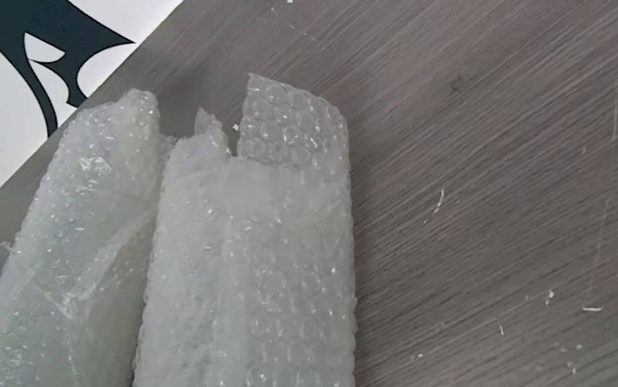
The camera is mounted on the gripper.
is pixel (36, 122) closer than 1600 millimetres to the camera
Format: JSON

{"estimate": true}

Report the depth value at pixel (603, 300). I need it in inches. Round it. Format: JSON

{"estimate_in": 7}

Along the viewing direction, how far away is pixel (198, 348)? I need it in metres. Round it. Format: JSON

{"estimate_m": 0.24}

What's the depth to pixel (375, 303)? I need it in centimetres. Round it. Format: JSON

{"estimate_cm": 25}

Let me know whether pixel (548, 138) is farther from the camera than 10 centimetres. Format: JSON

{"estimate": true}

